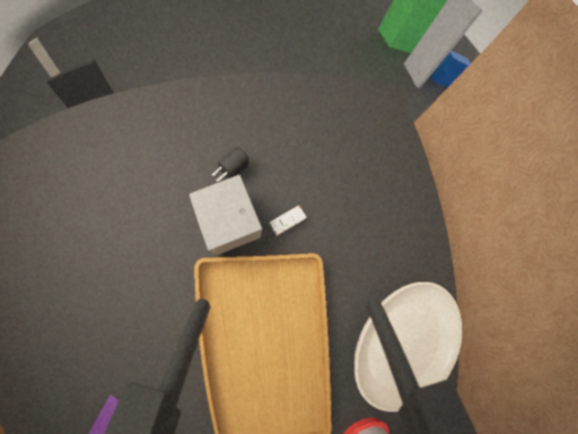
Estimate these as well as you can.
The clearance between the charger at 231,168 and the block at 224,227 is 20 mm.
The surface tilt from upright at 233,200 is 90°.
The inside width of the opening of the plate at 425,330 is 229 mm.
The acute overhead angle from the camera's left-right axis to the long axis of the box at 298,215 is 32°.
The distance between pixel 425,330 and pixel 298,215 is 318 mm.
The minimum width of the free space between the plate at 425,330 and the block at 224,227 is 205 mm.
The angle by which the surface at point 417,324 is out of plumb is 90°.
